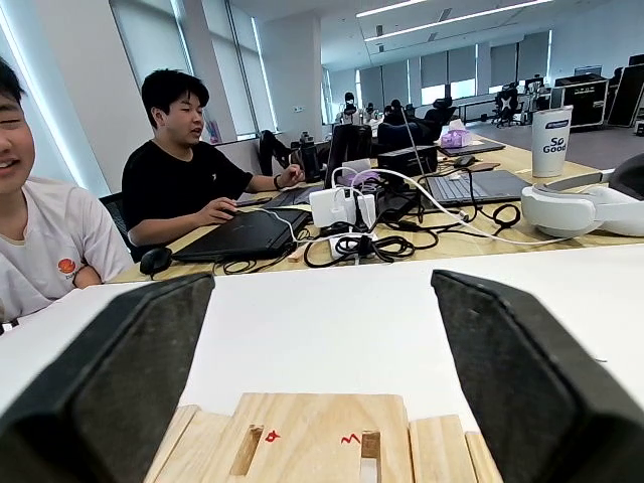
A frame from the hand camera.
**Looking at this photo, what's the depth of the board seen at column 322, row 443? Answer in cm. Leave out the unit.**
21.0

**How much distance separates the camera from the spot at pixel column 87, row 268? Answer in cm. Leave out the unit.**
72.7

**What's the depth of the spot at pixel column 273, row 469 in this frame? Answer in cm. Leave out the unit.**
20.0

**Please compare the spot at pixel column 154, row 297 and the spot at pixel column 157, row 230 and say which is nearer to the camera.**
spot at pixel column 154, row 297

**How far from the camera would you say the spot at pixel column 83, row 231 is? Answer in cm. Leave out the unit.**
72.9

